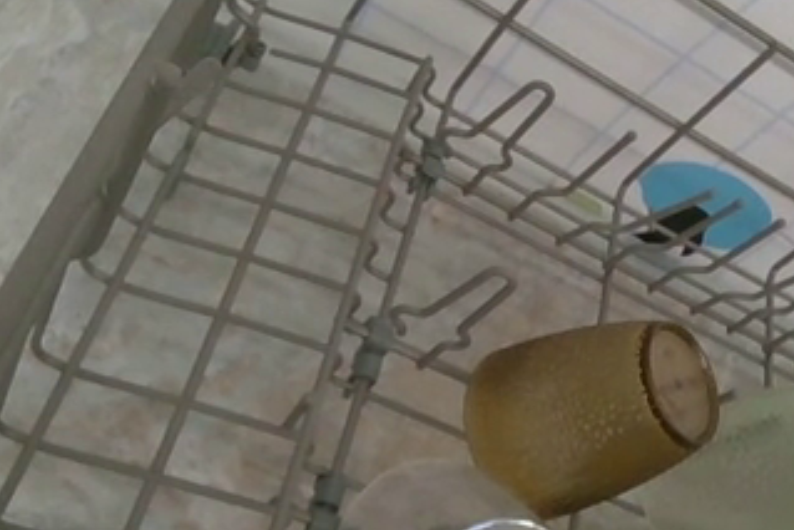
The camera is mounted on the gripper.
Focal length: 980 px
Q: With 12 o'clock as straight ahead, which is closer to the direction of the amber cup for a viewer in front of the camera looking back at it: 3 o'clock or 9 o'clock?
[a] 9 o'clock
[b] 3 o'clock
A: [a] 9 o'clock
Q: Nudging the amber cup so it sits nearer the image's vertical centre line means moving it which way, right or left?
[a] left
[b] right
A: [a] left
